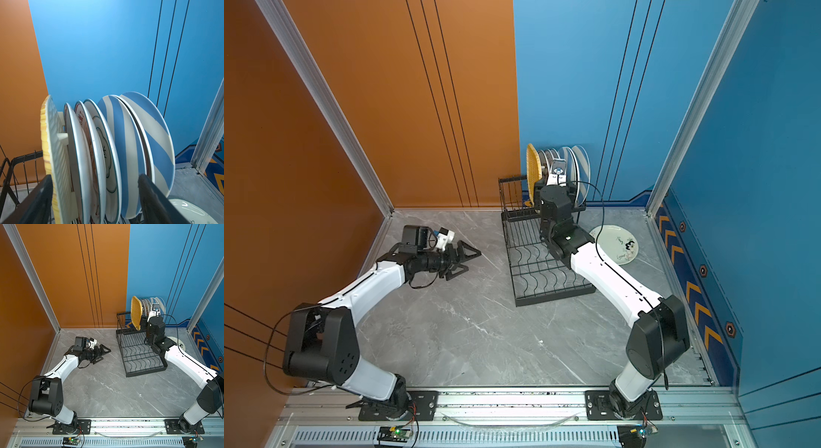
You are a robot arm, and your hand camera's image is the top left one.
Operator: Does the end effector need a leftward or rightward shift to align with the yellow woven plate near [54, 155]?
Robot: left
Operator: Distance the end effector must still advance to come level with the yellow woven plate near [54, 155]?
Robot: approximately 1.2 inches
